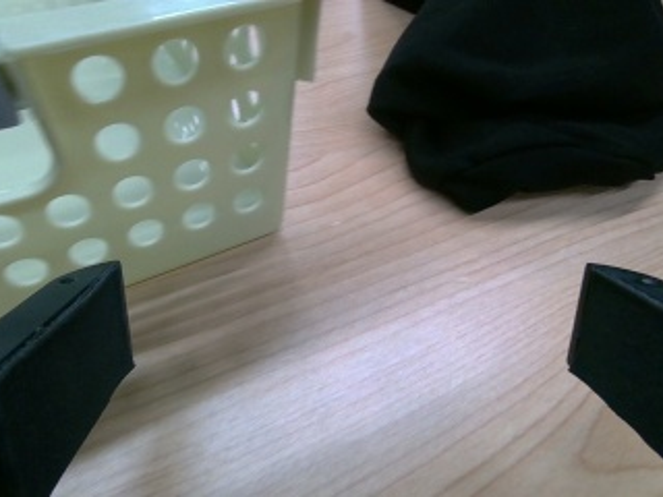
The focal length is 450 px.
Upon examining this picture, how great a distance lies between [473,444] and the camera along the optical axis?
4.53 inches

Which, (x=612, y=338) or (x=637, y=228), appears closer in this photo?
(x=612, y=338)

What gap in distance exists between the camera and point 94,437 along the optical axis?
105 millimetres

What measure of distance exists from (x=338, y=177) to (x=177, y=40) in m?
0.097

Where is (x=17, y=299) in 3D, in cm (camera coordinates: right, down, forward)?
(-7.9, 1.3, 10.9)

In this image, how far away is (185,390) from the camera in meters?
0.116

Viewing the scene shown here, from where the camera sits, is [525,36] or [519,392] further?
[525,36]

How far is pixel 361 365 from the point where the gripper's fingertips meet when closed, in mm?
28

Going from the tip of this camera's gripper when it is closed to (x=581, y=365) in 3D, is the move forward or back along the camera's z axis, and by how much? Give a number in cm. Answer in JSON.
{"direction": "back", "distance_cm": 2.2}

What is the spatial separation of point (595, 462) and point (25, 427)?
0.410 feet

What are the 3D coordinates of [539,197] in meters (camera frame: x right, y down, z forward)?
(0.080, -0.020, 0.178)

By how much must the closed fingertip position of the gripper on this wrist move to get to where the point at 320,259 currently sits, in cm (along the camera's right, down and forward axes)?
(-0.7, -0.4, 3.4)

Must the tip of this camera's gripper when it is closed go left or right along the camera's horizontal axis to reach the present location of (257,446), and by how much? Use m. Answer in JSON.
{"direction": "left", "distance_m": 0.021}

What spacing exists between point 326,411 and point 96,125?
0.086m

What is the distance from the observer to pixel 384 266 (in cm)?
14.9

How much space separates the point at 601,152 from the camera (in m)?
0.160

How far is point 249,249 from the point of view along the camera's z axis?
14.7 centimetres

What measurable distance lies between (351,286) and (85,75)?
9.1cm

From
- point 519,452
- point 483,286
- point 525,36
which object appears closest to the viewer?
point 519,452

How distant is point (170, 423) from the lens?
110 mm

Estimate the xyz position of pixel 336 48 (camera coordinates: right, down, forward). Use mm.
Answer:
(2, -107, 242)

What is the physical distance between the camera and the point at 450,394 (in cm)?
12.3

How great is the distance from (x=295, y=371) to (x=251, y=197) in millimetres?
51

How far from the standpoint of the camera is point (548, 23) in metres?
0.169

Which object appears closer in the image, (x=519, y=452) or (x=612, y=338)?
(x=612, y=338)

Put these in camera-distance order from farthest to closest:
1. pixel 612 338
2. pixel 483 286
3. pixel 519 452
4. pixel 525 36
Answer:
1. pixel 525 36
2. pixel 483 286
3. pixel 519 452
4. pixel 612 338
